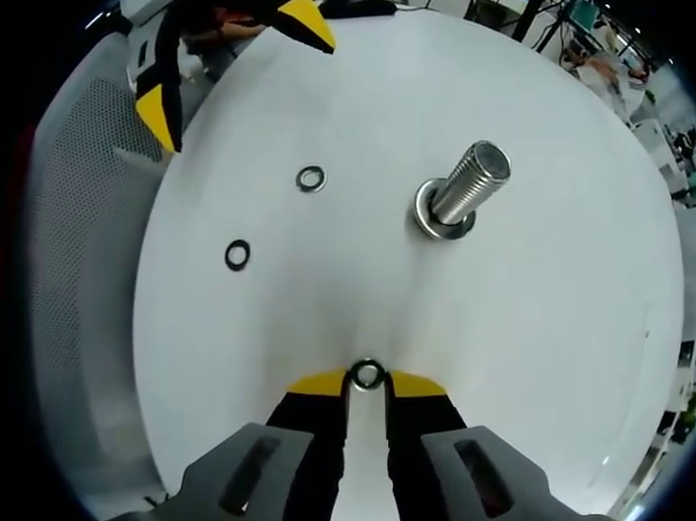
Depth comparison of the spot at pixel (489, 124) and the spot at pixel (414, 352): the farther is the spot at pixel (489, 124).
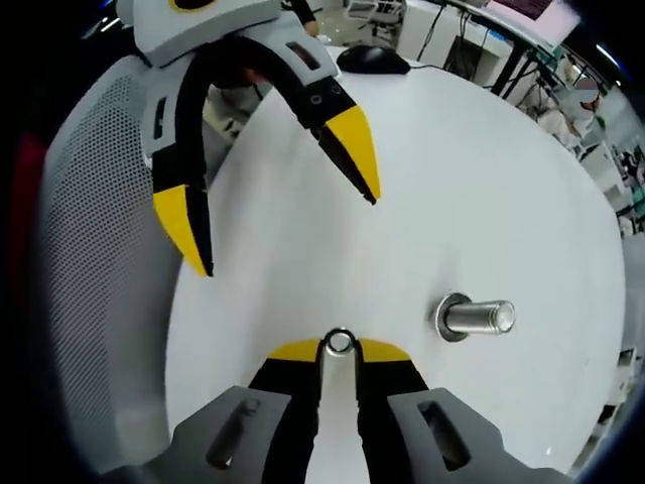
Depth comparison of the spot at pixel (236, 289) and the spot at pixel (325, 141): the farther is the spot at pixel (236, 289).
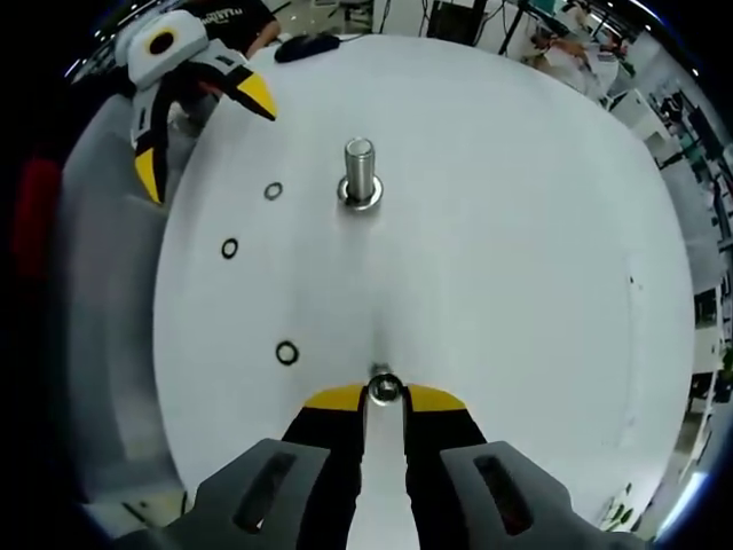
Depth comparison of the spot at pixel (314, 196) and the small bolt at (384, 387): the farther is the spot at pixel (314, 196).
